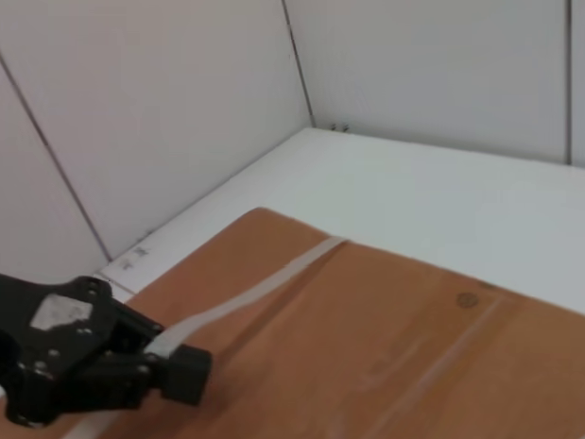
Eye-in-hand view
### Please tell me the depth of the surface at [156, 234] as seen from the camera. A rough figure will do.
82 cm.

### Work out how far the surface at [133, 401] is from the white wall near [130, 118]. A rough figure will do.
48 cm.

### Estimate how far from the lens the white wall near [130, 118] is. A rough figure will do.
76 cm.

### How far off is the surface at [548, 407] from whoever took this picture? A rough figure will do.
40 cm.

### Which is farther away in this picture, the surface at [133, 401] or the surface at [514, 49]?
The surface at [514, 49].

### In this picture, how far from the camera is the surface at [481, 103]? A rough figure will do.
72 cm.

### Give an estimate of the distance between the surface at [548, 407] and the surface at [234, 112]. A rough figure will do.
63 cm.

